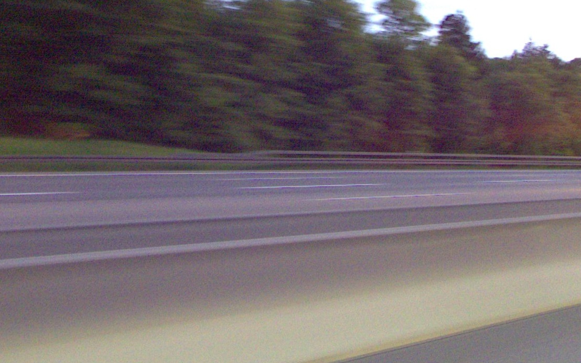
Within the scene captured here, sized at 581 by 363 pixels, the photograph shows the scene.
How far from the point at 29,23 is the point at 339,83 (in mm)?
24698

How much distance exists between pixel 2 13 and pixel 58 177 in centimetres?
1791

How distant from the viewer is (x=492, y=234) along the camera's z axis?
185 inches

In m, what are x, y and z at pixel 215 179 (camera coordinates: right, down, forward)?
(-2.98, -0.10, 20.62)

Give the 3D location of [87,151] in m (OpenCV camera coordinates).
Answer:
(-11.22, -1.64, 28.48)

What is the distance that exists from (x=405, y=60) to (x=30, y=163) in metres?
37.6

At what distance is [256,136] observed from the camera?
40.2m

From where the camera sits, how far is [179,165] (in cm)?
2764

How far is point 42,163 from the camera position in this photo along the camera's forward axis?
24.1m

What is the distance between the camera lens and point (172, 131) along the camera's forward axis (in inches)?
1321

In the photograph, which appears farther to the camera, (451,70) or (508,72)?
(508,72)

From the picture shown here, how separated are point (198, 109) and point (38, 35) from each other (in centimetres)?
1116

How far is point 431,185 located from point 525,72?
55.1m

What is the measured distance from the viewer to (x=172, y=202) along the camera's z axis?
42.0 ft

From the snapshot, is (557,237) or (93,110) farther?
(93,110)

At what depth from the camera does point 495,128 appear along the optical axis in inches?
2470

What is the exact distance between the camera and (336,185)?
19.4 metres

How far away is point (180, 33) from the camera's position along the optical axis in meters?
36.0

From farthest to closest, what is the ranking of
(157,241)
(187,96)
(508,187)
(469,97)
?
1. (469,97)
2. (187,96)
3. (508,187)
4. (157,241)

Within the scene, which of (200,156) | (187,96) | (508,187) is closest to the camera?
(508,187)

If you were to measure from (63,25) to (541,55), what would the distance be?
68.6 meters

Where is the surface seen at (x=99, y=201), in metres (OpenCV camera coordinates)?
(-4.75, 0.47, 12.88)

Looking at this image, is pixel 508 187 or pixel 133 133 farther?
pixel 133 133
